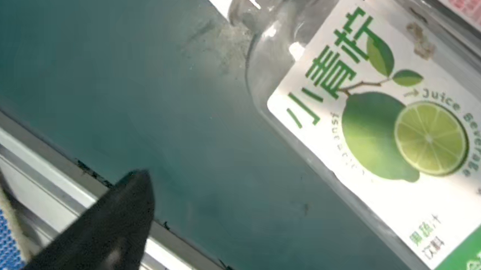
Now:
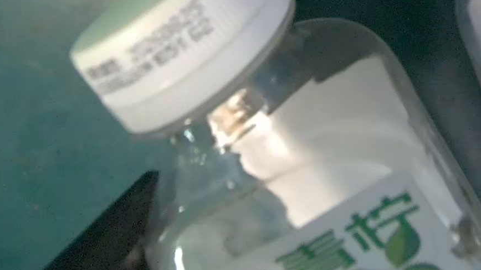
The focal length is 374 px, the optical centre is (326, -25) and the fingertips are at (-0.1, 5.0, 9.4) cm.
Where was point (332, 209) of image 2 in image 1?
[321, 30]
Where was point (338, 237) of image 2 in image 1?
[334, 51]
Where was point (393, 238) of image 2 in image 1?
[369, 48]
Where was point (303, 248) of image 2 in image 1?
[317, 62]
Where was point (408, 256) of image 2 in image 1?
[389, 65]
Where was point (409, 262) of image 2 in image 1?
[393, 71]
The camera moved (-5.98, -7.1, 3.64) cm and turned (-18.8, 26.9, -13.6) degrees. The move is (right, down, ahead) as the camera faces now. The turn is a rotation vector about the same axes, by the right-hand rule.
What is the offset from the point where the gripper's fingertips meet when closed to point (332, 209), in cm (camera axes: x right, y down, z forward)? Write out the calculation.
In image 1: (321, 30)
Lens distortion: small
Without the rotation = (321, 30) rotated by (18.8, -26.9, 13.6) degrees = (130, -123)
Parallax in y = -123 − 209 = -332 px
Pixels from centre = -123 − (-25) = -98 px
Depth = (focal length × move down − pixels from centre × move ahead) / parallax = (374 × (-7.1) − (-98) × 3.64) / (-332) = (-2655.4 − (-356.72)) / (-332) = -2298.68 / (-332) = 6.9 cm
Right of the camera ≈ 0.1 cm
Down from the camera ≈ 4.1 cm
From the fingertips = (right, down, depth) − fingertips = (0.1, 4.1, 6.9) − (-0.1, 5.0, 9.4) = (0.2, -0.9, -2.5) cm
Is that point where the fingertips would close? no
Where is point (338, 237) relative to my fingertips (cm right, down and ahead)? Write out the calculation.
In image 1: (334, 51)
Lens distortion: small
Without the rotation = (334, 51) rotated by (18.8, -26.9, 13.6) degrees = (142, -96)
Parallax in y = -96 − 237 = -333 px
Pixels from centre = -96 − (-25) = -71 px
Depth = (focal length × move down − pixels from centre × move ahead) / parallax = (374 × (-7.1) − (-71) × 3.64) / (-333) = (-2655.4 − (-258.44)) / (-333) = -2396.96 / (-333) = 7.2 cm
Right of the camera ≈ 0.2 cm
Down from the camera ≈ 4.8 cm
From the fingertips = (right, down, depth) − fingertips = (0.2, 4.8, 7.2) − (-0.1, 5.0, 9.4) = (0.3, -0.2, -2.2) cm
Is that point where the fingertips would close? maybe
